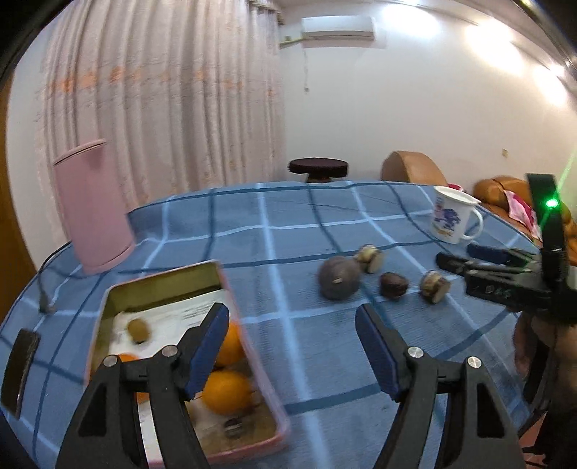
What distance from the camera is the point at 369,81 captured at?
5.956ft

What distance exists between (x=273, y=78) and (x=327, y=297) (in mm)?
2527

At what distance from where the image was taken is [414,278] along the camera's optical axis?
0.273 meters

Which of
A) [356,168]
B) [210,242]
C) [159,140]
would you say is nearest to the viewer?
[210,242]

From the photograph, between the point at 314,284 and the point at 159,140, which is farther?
the point at 159,140

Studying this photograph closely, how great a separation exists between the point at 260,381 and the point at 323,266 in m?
0.147

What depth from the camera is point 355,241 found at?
36.7 centimetres

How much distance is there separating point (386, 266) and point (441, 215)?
0.604 feet

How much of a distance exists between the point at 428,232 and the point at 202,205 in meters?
0.475

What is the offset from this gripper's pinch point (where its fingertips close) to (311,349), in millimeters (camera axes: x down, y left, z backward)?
(59, -19, -61)

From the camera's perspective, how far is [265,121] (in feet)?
6.578

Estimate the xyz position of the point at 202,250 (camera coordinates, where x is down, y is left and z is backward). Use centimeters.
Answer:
(0.2, 14.7, -35.3)

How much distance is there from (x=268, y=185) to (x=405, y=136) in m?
2.336

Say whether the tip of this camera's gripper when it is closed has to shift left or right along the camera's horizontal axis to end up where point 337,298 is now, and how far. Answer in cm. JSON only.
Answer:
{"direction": "right", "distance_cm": 5.2}

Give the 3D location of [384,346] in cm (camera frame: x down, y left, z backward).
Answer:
(3.9, -3.8, -7.7)

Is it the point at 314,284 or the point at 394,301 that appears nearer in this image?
the point at 394,301

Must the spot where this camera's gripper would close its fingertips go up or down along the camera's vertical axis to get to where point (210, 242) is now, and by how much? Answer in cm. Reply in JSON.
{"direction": "up", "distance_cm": 4.6}

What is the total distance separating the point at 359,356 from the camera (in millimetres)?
181

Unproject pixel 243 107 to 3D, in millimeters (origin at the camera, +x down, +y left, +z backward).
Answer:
(-1243, 415, -1640)

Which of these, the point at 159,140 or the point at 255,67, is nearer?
the point at 159,140

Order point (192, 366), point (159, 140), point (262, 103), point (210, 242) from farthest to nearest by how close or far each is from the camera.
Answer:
point (262, 103), point (159, 140), point (210, 242), point (192, 366)

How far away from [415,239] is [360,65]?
2.493 metres

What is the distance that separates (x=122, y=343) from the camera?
0.174 metres

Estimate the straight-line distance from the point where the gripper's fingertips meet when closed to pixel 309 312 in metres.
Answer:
0.110

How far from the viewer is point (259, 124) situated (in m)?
1.944

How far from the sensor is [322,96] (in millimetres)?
2096

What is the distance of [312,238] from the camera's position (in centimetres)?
37.6
